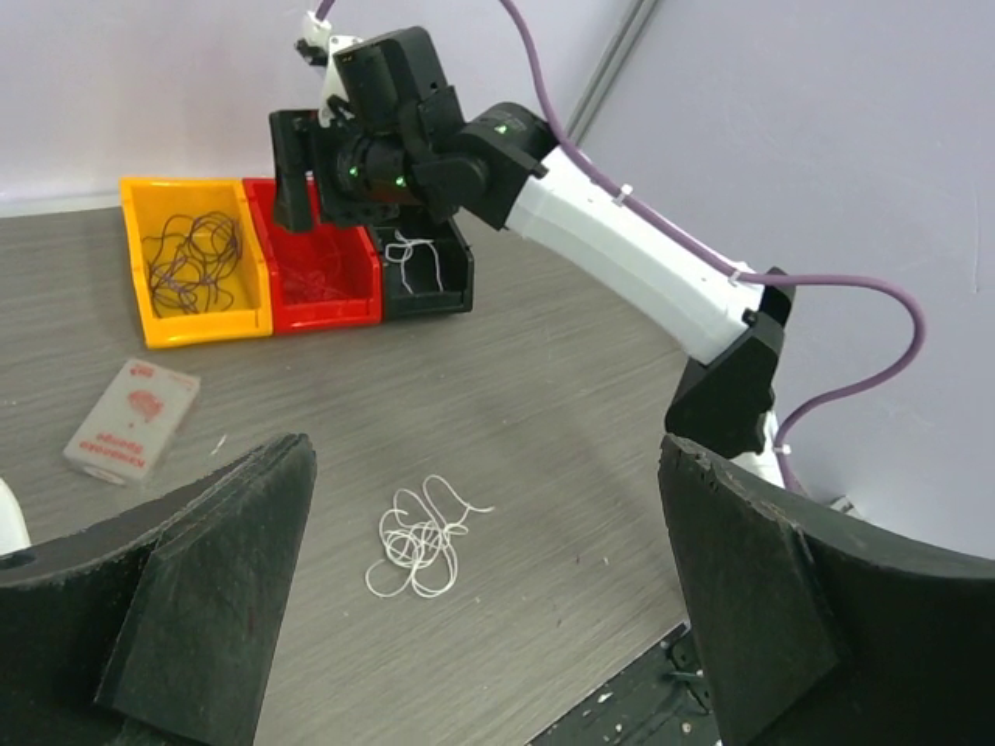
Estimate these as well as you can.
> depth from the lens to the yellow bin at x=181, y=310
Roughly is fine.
About 65 cm.
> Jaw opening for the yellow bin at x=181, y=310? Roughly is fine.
About 12 cm.
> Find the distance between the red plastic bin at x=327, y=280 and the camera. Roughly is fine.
About 74 cm.
